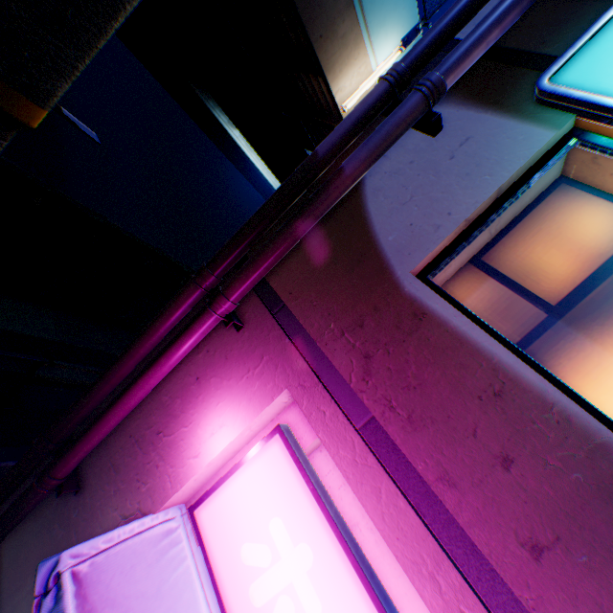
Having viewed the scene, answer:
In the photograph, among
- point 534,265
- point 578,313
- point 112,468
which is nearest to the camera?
point 578,313

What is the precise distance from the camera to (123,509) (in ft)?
9.55

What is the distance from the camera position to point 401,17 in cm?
674

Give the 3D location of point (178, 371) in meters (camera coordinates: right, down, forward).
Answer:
(-1.34, 0.68, 3.21)

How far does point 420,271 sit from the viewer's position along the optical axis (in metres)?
2.49

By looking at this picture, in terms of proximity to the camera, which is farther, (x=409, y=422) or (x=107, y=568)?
(x=107, y=568)

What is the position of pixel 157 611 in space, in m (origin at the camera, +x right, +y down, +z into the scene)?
(-1.15, 2.35, 2.37)

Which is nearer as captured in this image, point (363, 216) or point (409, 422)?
point (409, 422)

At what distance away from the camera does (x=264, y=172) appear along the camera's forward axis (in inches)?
675

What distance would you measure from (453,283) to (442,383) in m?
1.18

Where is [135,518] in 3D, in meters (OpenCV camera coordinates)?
(-1.56, 1.94, 2.80)

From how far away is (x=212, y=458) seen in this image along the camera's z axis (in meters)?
2.65

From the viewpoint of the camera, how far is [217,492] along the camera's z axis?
2.60 metres

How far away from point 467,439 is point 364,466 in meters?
0.69

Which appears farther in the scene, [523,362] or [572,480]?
[523,362]

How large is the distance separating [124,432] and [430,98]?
14.1 ft

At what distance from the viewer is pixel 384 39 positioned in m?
6.85

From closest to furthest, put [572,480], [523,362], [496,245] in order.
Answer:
[572,480] → [523,362] → [496,245]

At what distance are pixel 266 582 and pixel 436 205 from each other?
10.2 ft

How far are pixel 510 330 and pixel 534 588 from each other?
5.38 ft

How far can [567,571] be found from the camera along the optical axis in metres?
1.50

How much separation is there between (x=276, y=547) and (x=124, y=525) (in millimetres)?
1369

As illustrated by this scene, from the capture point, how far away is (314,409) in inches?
93.6
